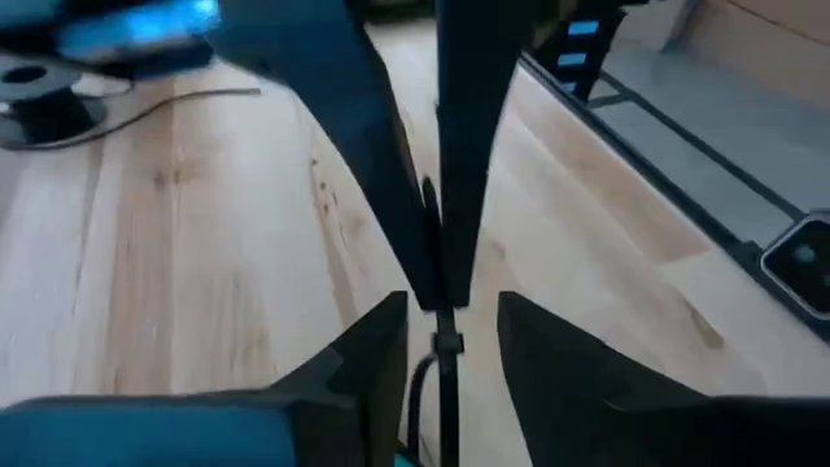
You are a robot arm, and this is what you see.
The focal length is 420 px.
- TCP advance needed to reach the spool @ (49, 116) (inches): 8.2
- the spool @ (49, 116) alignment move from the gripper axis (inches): left by 10.7 and up by 1.4
